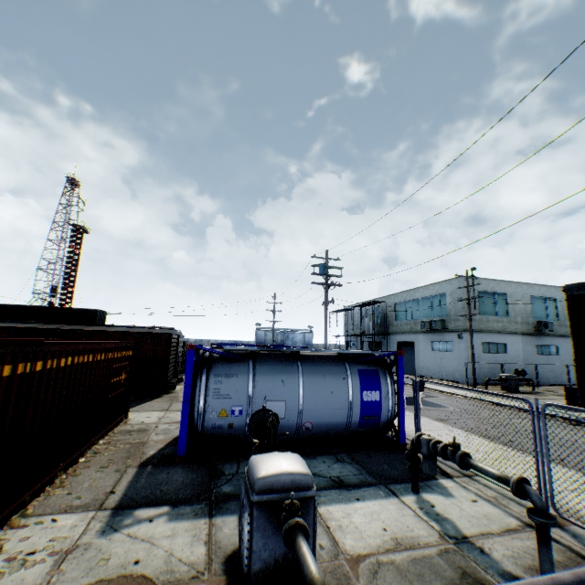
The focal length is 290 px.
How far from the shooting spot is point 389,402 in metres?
9.48

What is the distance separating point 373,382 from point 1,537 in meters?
8.74

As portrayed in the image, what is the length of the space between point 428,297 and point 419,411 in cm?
2526

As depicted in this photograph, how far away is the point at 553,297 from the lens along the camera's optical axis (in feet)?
98.5

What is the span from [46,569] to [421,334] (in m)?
33.5

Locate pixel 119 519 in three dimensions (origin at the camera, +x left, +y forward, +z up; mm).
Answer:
(3035, 5125, -3980)

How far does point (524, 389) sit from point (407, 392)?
1131cm

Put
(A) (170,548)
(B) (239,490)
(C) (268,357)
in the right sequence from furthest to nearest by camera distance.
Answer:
(C) (268,357) → (B) (239,490) → (A) (170,548)

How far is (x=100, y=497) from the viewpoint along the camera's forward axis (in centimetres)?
580

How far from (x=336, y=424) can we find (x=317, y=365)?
188 cm

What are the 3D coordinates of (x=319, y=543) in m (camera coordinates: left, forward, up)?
(-0.43, 4.70, -4.03)

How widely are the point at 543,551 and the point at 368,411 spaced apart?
5412 millimetres

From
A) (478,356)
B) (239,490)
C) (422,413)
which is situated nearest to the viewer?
(239,490)

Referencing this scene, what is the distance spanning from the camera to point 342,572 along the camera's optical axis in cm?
411

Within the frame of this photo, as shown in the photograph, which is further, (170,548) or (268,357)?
(268,357)

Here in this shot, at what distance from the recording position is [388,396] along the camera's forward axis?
374 inches

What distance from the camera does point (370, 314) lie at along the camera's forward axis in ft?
125

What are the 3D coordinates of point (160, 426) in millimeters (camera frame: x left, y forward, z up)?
(4826, 10688, -4893)

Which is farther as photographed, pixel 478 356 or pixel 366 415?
pixel 478 356

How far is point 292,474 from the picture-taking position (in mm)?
4141

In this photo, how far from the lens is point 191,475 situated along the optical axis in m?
6.88

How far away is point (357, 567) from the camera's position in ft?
13.9

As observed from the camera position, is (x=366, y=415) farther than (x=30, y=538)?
Yes
